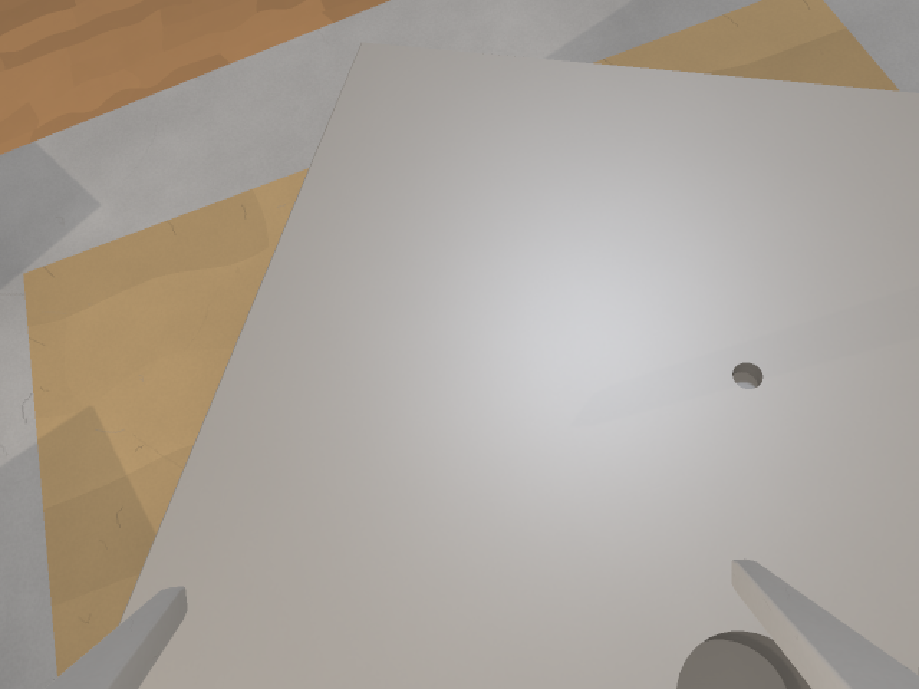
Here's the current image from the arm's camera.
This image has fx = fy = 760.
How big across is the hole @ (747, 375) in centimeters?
0.5
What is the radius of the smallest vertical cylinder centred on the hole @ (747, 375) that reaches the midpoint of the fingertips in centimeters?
6.4
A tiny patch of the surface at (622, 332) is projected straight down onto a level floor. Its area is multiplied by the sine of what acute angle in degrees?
90
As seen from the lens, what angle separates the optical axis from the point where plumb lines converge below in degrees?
26
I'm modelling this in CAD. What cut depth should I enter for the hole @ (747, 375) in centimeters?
0.5
